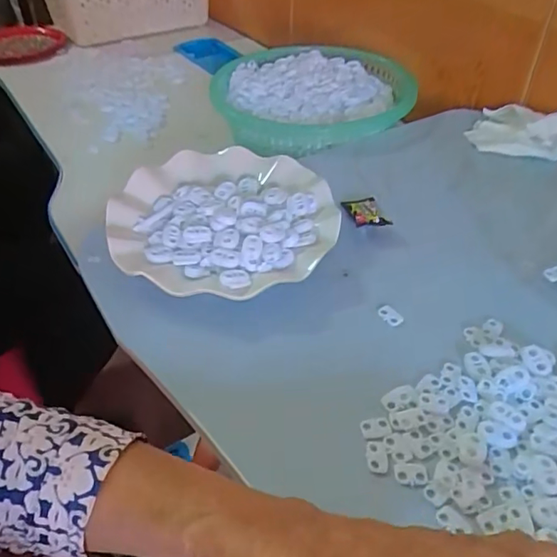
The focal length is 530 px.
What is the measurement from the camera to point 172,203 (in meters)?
0.45

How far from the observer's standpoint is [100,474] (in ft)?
0.84

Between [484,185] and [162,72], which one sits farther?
[162,72]

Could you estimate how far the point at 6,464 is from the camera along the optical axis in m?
0.26

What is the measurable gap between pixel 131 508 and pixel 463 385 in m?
0.21

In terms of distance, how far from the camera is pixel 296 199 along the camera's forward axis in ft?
1.47

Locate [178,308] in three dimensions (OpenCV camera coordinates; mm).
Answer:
(-71, 21, 379)

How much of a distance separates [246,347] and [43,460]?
0.492 ft

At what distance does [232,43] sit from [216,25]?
0.11 m

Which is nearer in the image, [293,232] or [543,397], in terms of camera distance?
[543,397]

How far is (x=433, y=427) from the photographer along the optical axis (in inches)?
12.68

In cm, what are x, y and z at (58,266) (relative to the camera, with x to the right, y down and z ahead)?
(-42.1, -2.4, 101.6)

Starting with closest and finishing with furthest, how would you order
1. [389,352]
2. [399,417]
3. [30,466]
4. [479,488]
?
[30,466]
[479,488]
[399,417]
[389,352]

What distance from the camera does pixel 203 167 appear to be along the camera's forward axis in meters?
0.50

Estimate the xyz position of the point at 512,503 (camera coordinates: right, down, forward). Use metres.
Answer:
(0.127, 0.122, 0.289)

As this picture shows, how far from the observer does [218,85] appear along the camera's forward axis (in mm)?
713

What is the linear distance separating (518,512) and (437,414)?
0.220 feet

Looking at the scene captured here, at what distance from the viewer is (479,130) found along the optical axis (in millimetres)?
582

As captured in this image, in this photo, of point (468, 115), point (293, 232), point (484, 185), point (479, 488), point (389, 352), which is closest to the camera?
point (479, 488)

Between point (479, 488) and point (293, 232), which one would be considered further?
point (293, 232)

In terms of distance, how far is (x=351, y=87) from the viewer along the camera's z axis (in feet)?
2.11

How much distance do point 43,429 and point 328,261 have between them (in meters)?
0.23

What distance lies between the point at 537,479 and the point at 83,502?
239 mm
